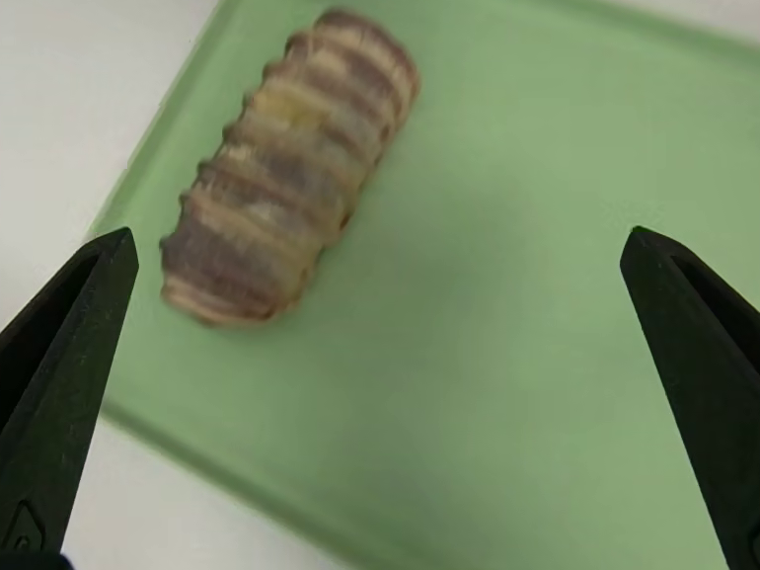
**Does the roll seen at column 291, row 162 surpass 10 cm in width?
1. No
2. Yes**
1

**How long is the roll seen at column 291, row 162, as best you can tell?
1. 69.5 cm
2. 6.9 cm
3. 32.1 cm
4. 14.9 cm**
4

